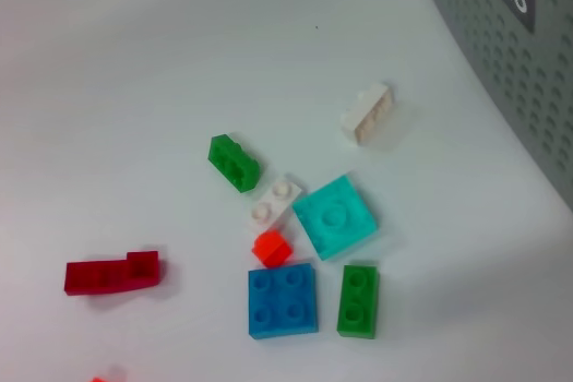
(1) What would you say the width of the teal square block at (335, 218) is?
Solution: 3.1 centimetres
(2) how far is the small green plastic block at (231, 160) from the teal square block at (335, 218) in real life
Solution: 6.6 centimetres
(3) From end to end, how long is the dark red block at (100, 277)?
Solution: 4.9 centimetres
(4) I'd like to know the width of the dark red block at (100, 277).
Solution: 1.6 centimetres
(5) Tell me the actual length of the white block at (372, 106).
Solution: 3.4 centimetres
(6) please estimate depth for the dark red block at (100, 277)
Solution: 33.8 centimetres
